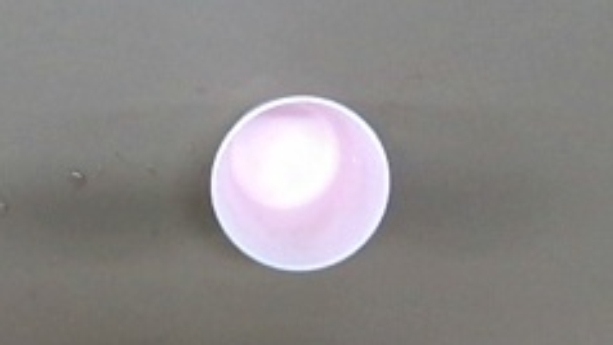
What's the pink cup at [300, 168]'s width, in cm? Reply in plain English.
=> The span of the pink cup at [300, 168] from edge to edge is 8.4cm.
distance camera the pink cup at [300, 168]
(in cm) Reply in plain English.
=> The estimated depth of the pink cup at [300, 168] from the camera is 49.2cm.
